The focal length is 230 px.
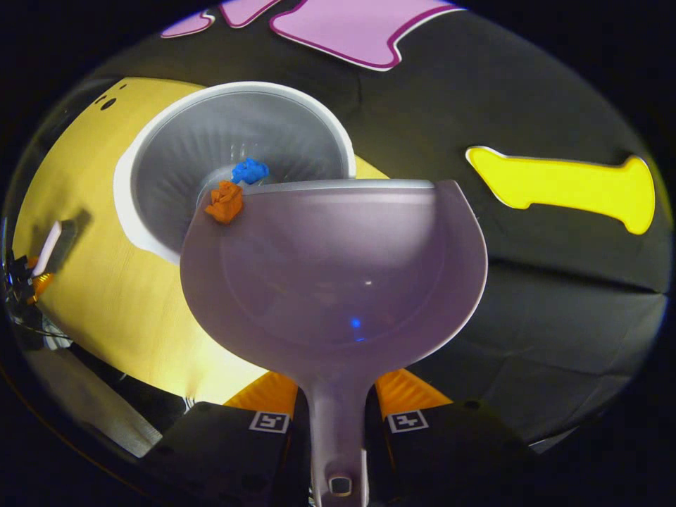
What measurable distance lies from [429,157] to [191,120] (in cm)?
34.8

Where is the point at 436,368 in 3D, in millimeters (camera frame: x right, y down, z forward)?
(343, 447, 632)

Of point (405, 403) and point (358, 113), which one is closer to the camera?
point (405, 403)

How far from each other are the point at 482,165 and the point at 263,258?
312 millimetres

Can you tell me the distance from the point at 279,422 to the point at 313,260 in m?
0.135

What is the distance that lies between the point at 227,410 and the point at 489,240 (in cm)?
60.7

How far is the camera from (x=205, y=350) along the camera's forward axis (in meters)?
0.367

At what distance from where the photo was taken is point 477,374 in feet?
1.770

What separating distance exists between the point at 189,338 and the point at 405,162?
58.0 cm

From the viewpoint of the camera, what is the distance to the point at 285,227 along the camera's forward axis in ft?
0.582

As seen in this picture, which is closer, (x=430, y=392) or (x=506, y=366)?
(x=430, y=392)

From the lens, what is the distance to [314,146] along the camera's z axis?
0.255 m

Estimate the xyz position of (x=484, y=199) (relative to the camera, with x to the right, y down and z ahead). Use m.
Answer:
(0.267, -0.113, 0.339)

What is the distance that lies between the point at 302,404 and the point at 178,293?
15.66 inches

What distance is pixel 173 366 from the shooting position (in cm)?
33.1

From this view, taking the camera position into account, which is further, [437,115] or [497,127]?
[437,115]

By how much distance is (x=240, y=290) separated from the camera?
0.537 ft

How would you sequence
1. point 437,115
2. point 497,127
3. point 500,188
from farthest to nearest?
point 500,188, point 437,115, point 497,127

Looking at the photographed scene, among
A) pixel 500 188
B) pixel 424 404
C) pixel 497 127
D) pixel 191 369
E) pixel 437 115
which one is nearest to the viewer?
pixel 424 404

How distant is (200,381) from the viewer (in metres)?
0.351

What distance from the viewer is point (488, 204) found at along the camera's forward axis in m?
0.346

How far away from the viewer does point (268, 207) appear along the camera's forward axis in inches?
6.94

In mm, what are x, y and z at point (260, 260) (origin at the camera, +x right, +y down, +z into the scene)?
(-63, 7, 176)
